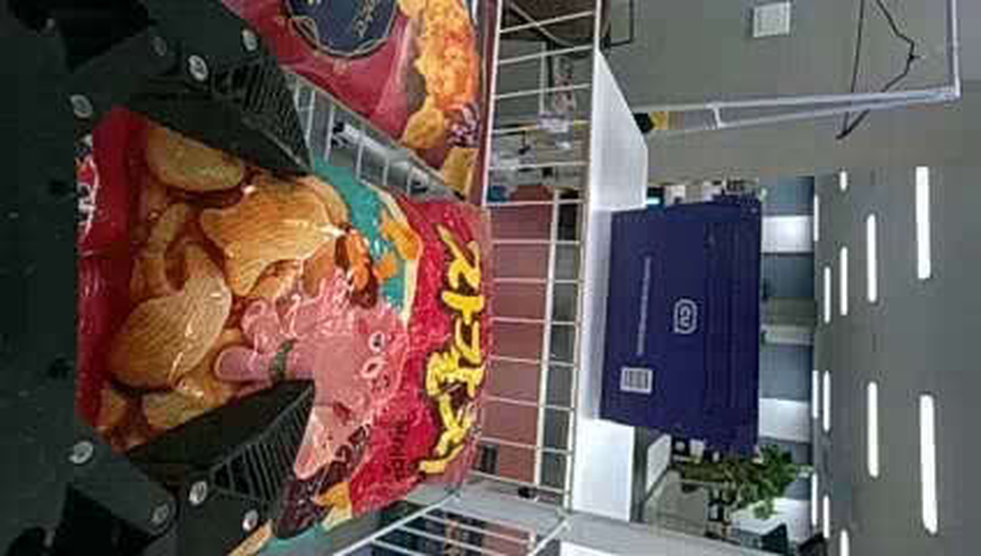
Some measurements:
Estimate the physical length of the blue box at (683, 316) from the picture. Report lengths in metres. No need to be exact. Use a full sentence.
The longest visible dimension of the blue box at (683, 316) is 0.50m.
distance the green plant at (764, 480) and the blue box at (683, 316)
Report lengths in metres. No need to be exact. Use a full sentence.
Measured in 3D, the distance from the green plant at (764, 480) to the blue box at (683, 316) is 6.86m.
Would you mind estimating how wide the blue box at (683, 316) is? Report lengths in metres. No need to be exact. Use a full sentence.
The real-world width of the blue box at (683, 316) is close to 0.31m.
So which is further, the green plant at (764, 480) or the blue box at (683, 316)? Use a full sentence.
Between the green plant at (764, 480) and the blue box at (683, 316), the more distant from the lens is the green plant.
